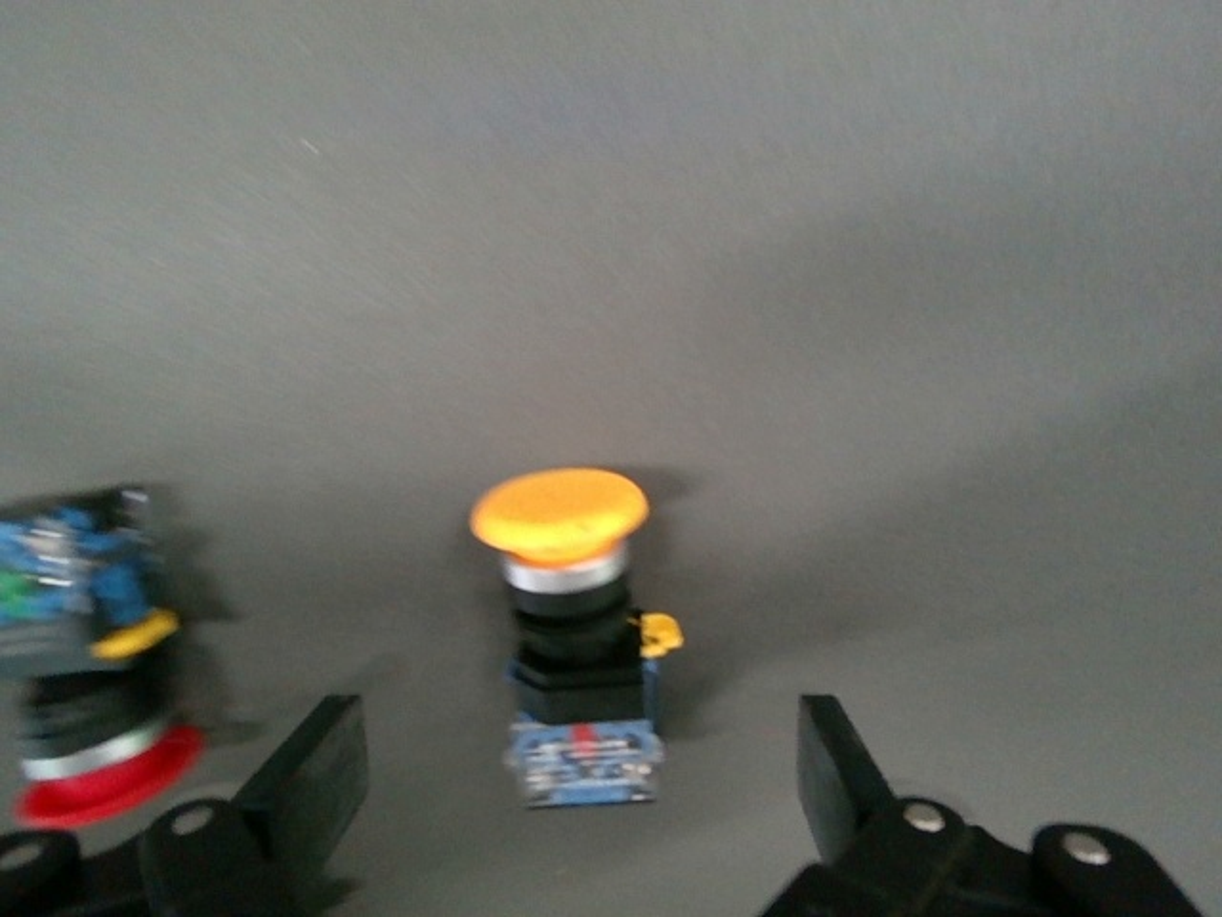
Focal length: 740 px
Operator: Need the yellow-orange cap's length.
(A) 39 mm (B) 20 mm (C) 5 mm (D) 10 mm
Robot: (A) 39 mm
